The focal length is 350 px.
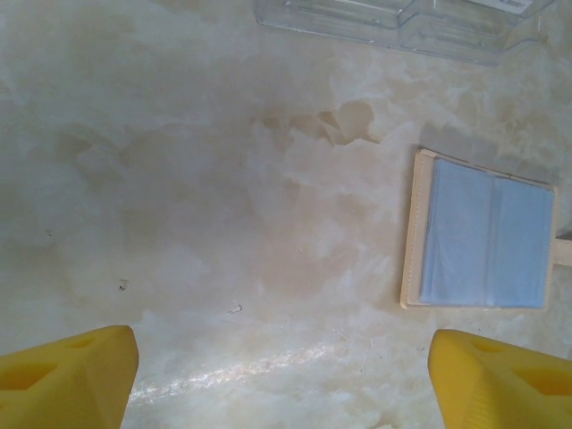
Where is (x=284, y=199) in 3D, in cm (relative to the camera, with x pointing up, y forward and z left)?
(1.0, 19.7, -0.3)

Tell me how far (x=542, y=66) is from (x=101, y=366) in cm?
37.7

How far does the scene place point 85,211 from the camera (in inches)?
6.17

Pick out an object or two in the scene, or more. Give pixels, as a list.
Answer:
- clear tray [402,21]

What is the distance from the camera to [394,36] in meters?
0.229

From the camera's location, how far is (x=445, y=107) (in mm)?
248

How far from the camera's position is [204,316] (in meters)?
0.179

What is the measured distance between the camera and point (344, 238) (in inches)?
8.39

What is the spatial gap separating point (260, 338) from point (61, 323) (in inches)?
3.76

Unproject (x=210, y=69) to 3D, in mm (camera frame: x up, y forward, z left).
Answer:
(76, 180, 36)

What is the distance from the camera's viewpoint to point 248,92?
0.618 feet

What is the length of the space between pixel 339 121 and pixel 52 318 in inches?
7.06

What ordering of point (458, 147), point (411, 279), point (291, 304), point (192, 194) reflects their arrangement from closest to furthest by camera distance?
point (192, 194)
point (291, 304)
point (411, 279)
point (458, 147)

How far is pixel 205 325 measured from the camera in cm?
17.9

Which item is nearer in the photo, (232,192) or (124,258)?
(124,258)

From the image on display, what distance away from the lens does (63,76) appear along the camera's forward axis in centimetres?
15.3

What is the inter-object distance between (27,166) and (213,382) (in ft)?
0.438

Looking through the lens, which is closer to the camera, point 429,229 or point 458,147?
point 429,229
